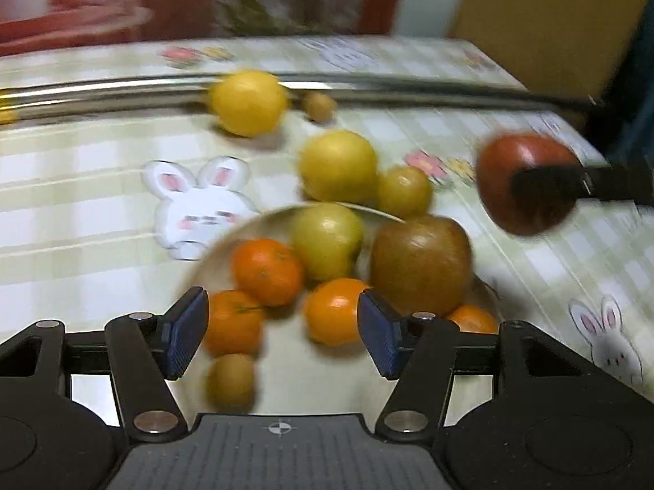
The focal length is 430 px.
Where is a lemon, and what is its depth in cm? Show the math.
Pixel: (338, 165)
Opposite edges: (296, 162), (379, 169)
Size in the image = sqrt((379 - 296)^2 + (169 - 162)^2) = 83 px
Actual size ≈ 5.6 cm
Depth = focal length * actual size / size in the image = 430 * 5.6 / 83 = 29.0 cm
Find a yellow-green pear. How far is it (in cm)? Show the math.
Pixel: (327, 240)
Opposite edges: (293, 249), (364, 234)
Size in the image = sqrt((364 - 293)^2 + (249 - 234)^2) = 73 px
Actual size ≈ 4.0 cm
Depth = focal length * actual size / size in the image = 430 * 4.0 / 73 = 23.6 cm
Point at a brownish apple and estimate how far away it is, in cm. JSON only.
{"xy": [422, 265], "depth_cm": 20.7}
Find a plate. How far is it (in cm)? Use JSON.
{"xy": [226, 245], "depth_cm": 23.4}
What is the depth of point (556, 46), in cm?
57.8
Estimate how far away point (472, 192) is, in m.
0.350
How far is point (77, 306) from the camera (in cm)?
21.2
